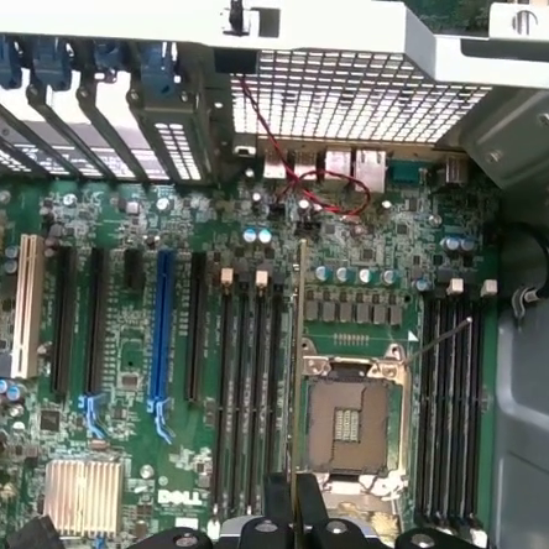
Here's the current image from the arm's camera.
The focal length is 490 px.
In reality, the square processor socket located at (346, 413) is 4.8 cm wide.
